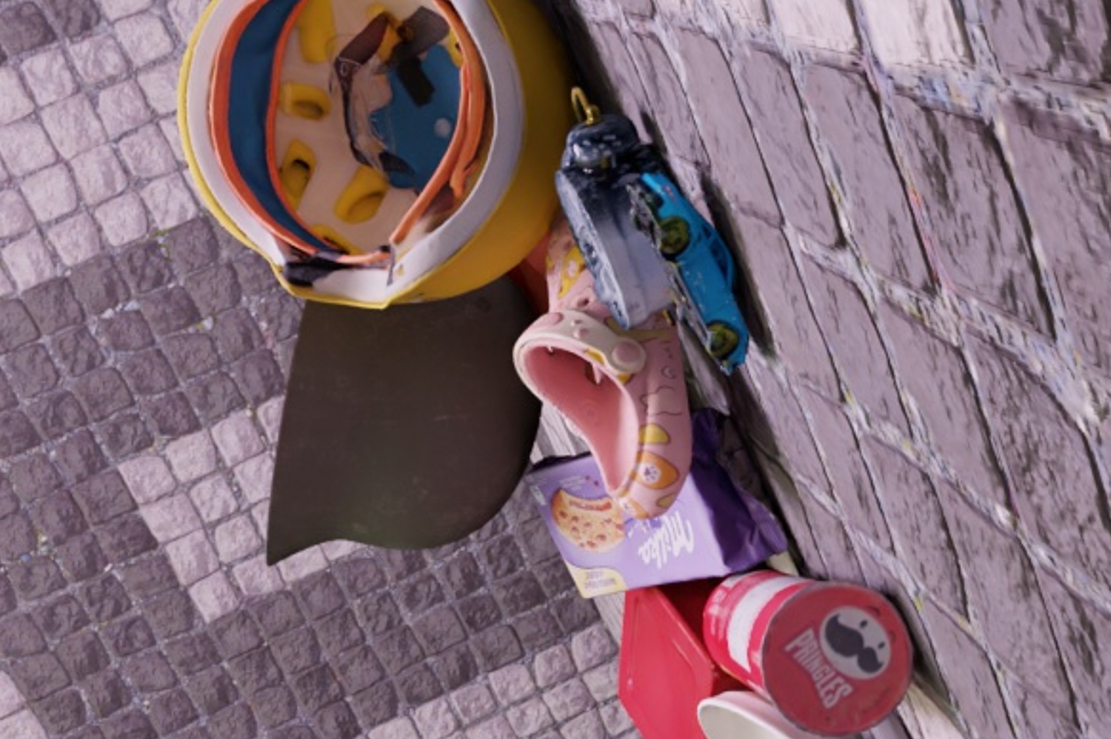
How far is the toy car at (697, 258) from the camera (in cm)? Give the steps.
Endpoints: (645, 170), (745, 362)
Actual size ≈ 10.2 cm
Size in the image = sqrt((745 - 645)^2 + (362 - 170)^2) = 216 px
Focal length ≈ 1750 px
Distance from the camera = focal length * actual size / size in the image = 1750 * 10.2 / 216 = 82.6 cm
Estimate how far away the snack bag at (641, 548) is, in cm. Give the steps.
Endpoints: (571, 575), (771, 511)
Actual size ≈ 12.8 cm
Size in the image = sqrt((771 - 571)^2 + (575 - 511)^2) = 210 px
Distance from the camera = focal length * actual size / size in the image = 1750 * 12.8 / 210 = 106.7 cm
